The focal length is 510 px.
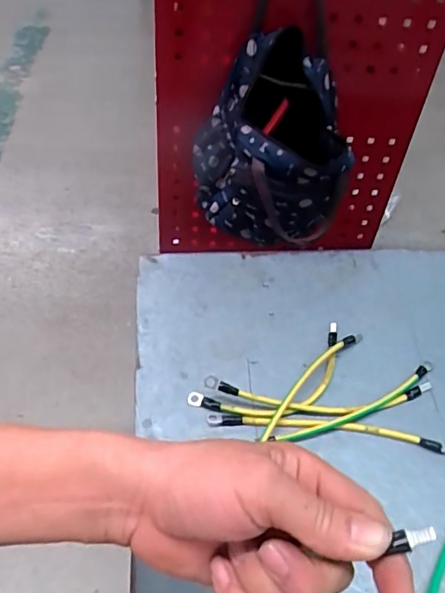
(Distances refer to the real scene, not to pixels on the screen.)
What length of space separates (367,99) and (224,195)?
273mm

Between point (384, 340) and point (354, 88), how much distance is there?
42.2 cm

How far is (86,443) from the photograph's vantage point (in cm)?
27.4

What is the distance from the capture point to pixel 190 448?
26.6 centimetres

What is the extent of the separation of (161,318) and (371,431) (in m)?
0.248

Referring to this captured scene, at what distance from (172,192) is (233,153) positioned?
0.211m

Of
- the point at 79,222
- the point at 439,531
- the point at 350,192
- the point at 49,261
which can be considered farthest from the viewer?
the point at 79,222

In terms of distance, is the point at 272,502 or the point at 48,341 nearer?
the point at 272,502

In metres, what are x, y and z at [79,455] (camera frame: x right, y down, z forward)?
(-0.075, 0.083, 0.268)

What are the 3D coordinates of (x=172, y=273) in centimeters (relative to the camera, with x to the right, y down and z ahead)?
(-6.2, -2.8, 62.1)

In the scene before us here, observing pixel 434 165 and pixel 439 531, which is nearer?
pixel 439 531

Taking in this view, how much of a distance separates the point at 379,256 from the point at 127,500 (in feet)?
1.672

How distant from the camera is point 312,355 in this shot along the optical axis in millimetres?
545

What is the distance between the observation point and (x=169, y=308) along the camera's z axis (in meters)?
0.581

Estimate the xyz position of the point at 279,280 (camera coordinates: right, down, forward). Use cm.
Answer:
(7.1, -2.0, 62.4)

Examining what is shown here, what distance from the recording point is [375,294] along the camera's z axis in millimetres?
616

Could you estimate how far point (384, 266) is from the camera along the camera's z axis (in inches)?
25.90

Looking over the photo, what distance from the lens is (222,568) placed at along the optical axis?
0.267 meters

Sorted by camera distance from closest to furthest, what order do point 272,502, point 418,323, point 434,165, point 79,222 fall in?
point 272,502
point 418,323
point 79,222
point 434,165

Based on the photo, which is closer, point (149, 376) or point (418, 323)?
point (149, 376)

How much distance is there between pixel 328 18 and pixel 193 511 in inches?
26.90

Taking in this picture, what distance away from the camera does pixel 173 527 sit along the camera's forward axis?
0.252 meters

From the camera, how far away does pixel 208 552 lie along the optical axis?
0.273 metres
